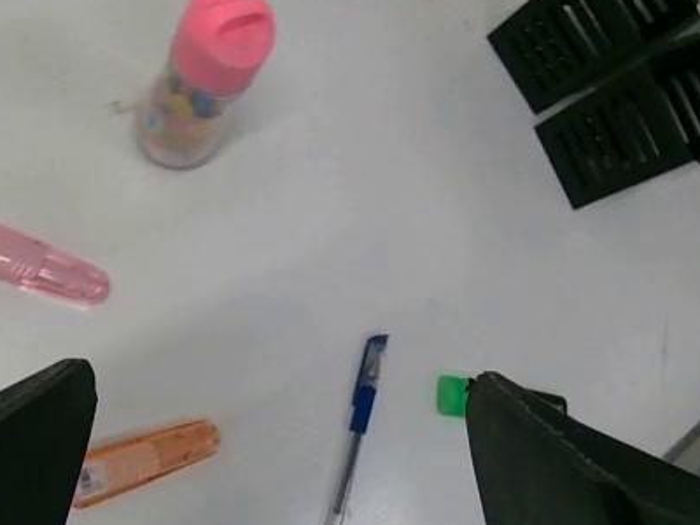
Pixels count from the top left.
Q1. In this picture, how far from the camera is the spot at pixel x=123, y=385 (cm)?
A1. The spot at pixel x=123, y=385 sits about 36.4 centimetres away.

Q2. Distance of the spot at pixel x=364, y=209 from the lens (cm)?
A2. Maybe 46.6 centimetres.

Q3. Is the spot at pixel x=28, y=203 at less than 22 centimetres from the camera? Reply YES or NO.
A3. NO.

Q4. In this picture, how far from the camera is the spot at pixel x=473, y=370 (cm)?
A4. 47.6 centimetres.

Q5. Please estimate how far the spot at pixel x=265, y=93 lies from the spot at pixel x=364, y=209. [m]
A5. Around 0.100 metres, point to point.

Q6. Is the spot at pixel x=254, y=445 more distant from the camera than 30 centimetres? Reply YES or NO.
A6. YES.

